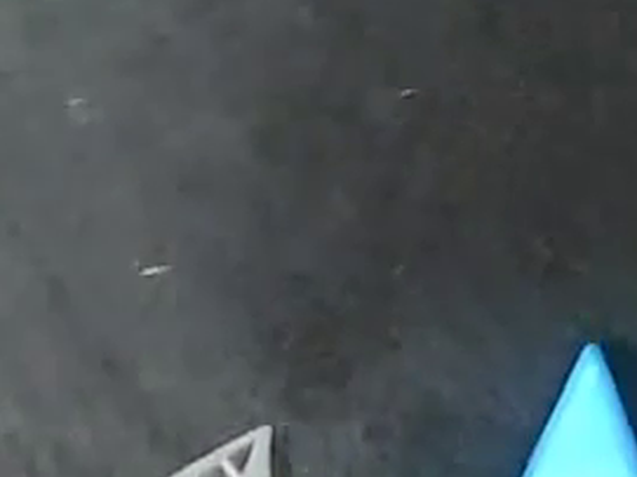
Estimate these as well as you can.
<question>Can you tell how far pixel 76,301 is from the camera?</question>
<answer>approximately 134 mm</answer>
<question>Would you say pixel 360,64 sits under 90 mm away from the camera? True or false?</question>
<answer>false</answer>
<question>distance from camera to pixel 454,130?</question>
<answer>approximately 119 mm</answer>
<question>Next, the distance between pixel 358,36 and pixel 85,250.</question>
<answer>approximately 43 mm</answer>
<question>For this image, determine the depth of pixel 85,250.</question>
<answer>approximately 132 mm</answer>
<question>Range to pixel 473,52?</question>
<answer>approximately 117 mm</answer>
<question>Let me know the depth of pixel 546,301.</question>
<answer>approximately 120 mm</answer>
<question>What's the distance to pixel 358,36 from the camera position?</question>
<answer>approximately 119 mm</answer>
